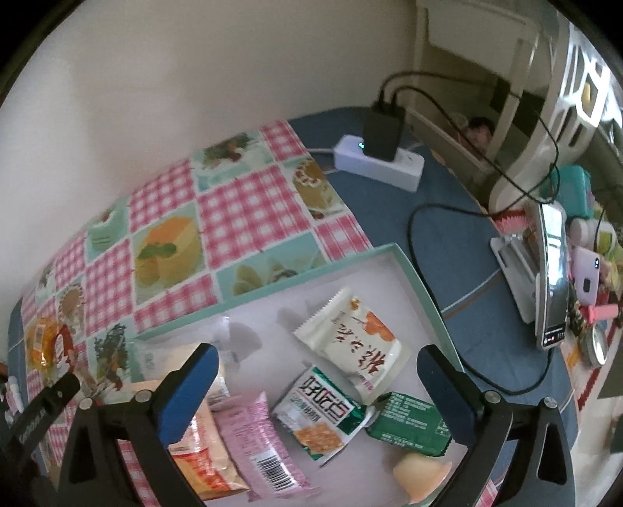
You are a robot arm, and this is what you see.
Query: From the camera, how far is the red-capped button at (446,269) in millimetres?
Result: not in the image
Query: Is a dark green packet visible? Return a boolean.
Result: true
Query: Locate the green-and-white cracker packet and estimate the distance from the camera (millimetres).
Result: (317,413), 154 millimeters
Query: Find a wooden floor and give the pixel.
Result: can't see any wooden floor
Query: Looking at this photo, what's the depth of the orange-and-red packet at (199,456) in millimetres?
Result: 113
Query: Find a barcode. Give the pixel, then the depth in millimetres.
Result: (276,472), 129 millimeters
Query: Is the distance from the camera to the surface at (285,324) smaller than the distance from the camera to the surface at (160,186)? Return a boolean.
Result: true
